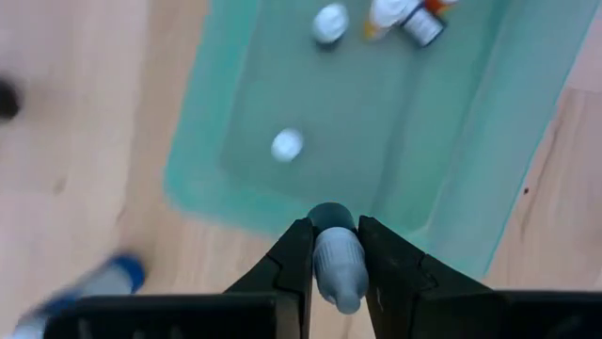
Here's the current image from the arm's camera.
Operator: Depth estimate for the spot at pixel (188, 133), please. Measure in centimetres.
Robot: 23.2 cm.
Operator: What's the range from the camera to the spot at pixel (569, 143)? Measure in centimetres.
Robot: 23.4 cm.
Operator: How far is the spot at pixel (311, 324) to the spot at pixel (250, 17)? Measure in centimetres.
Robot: 24.4 cm.
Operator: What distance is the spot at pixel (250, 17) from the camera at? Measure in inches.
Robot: 8.7 in.
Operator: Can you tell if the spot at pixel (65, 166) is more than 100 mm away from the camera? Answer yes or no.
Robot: Yes.
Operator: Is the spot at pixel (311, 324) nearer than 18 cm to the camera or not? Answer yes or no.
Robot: No.
